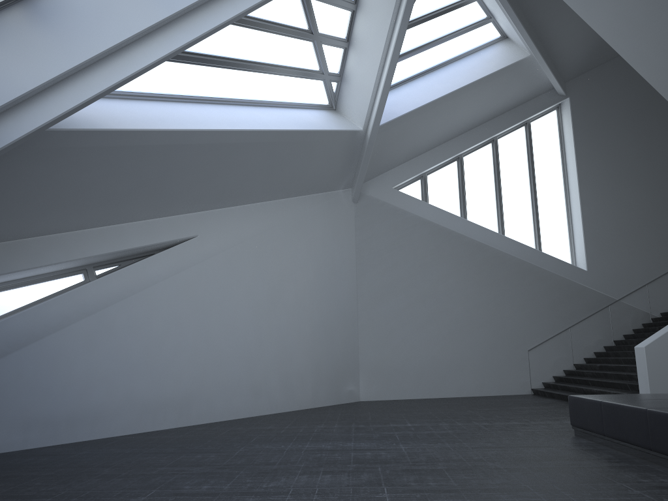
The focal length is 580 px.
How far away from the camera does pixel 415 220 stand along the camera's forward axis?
675 inches

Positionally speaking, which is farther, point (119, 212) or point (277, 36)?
point (277, 36)

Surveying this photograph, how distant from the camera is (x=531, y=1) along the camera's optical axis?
15175mm

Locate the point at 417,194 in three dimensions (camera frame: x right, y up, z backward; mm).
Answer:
(2605, 1733, -17980)

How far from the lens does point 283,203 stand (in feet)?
46.2

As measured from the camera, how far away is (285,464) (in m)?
6.59

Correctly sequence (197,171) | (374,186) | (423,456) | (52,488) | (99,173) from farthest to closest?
(374,186), (197,171), (99,173), (423,456), (52,488)

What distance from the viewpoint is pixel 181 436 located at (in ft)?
30.3

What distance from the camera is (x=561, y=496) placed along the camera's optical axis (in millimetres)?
4878

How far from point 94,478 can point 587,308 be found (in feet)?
52.0

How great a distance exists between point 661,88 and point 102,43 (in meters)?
10.8

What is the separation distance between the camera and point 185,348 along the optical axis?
10.9 metres

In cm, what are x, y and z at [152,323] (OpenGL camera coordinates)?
(-324, -130, -1030)

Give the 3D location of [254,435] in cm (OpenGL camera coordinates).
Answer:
(-127, -294, -919)

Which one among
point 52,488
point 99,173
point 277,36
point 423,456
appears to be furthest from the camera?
point 277,36

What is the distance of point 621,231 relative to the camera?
1884 centimetres

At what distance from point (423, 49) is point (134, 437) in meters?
12.0

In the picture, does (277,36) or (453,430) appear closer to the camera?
(453,430)

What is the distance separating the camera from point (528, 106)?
18845 mm

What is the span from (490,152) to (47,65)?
47.5ft

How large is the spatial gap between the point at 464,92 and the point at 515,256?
16.9 feet

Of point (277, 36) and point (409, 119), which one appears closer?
point (277, 36)

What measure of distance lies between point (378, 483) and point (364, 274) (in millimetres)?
11054
